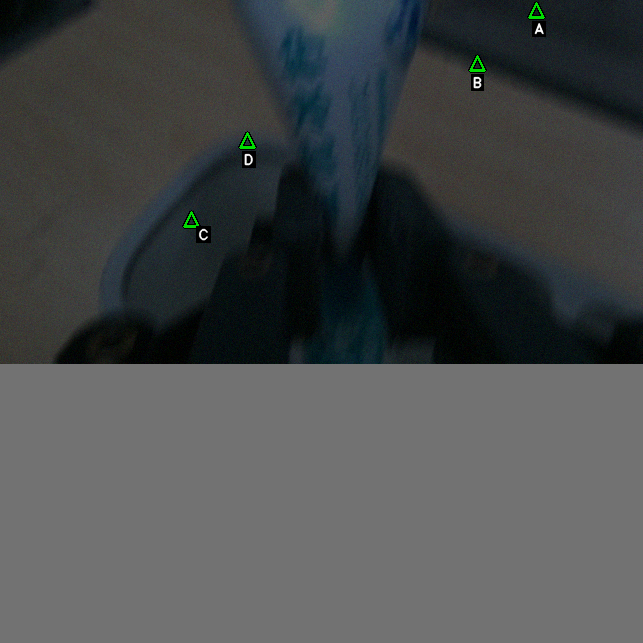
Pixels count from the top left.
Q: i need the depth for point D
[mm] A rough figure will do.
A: Point D has a depth from the camera of 138mm.
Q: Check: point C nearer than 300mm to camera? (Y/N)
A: Y
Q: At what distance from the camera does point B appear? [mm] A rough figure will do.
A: In this image, the depth of point B is roughly 1205mm.
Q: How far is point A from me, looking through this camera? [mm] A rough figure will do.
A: The depth of point A is 1359mm.
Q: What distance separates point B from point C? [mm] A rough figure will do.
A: Going straight from point B to point C covers 1232mm.
